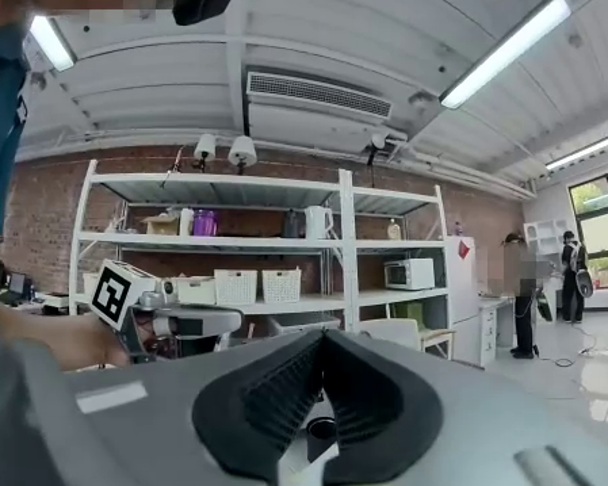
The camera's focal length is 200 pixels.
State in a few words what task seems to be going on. Operating a gripper; exact task unclear.
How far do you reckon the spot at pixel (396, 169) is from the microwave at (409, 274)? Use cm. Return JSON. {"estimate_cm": 153}
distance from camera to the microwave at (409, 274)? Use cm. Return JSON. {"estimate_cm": 153}
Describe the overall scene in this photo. A wide-angle view from behind a pair of dark, ridged gripper fingers looks into a bright room with a brick wall and a white ceiling with strip lights. White metal shelves along the wall hold containers, baskets and appliances. People in dark clothes stand on the shiny floor at the right, and a black-and-white square marker is visible at the left.
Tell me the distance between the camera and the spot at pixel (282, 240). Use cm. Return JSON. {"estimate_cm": 132}
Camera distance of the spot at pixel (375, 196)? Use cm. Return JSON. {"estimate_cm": 163}
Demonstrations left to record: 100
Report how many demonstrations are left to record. There are 100 demonstrations left to record.
